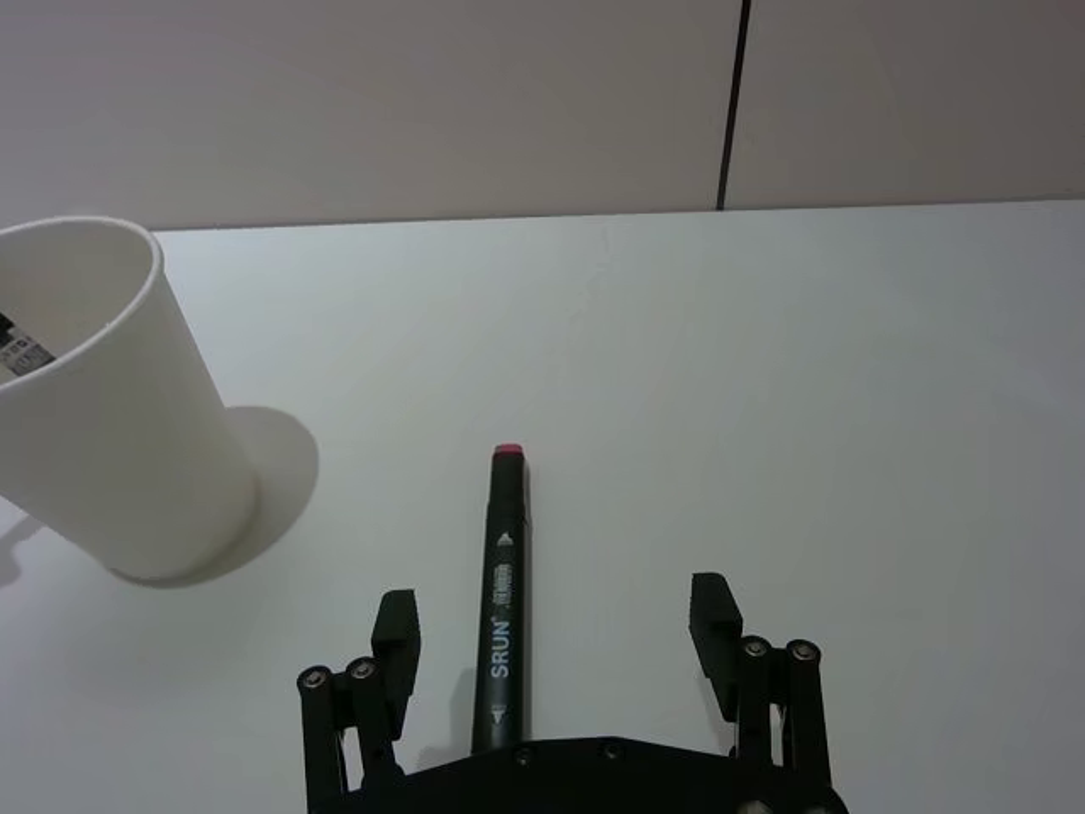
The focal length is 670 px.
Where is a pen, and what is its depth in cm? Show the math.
Pixel: (499, 677)
Edge pixels: (482, 597), (525, 600)
Span in the image = sqrt((525 - 482)**2 + (600 - 597)**2) = 43 px
Actual span ~ 1.4 cm
Distance = focal length * actual span / span in the image = 670 * 1.4 / 43 = 21.8 cm
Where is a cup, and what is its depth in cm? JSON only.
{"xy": [122, 457], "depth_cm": 20.5}
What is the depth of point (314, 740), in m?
0.129
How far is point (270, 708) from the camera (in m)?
0.230
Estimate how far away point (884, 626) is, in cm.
22.7
